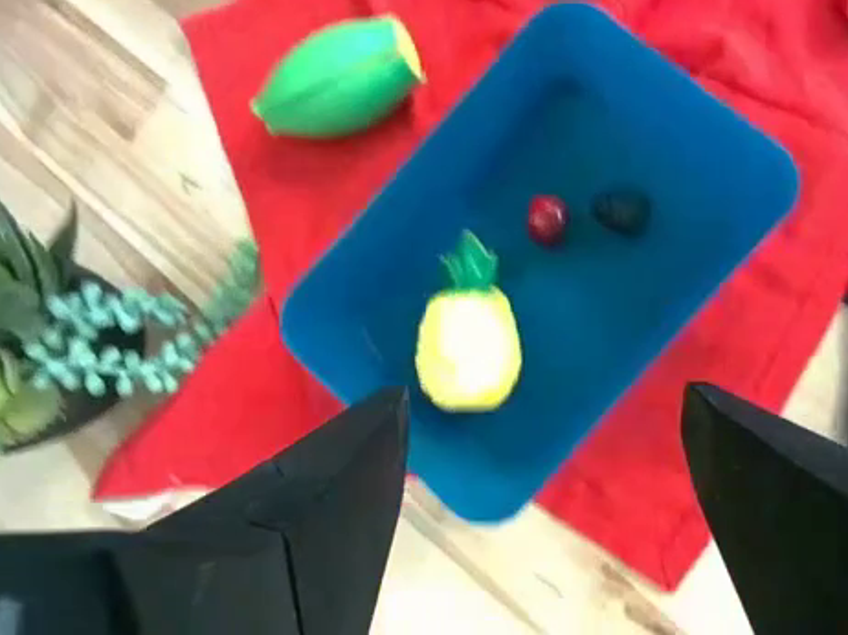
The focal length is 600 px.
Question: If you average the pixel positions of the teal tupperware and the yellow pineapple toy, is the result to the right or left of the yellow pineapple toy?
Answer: right

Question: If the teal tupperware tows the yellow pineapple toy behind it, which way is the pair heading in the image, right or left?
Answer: right

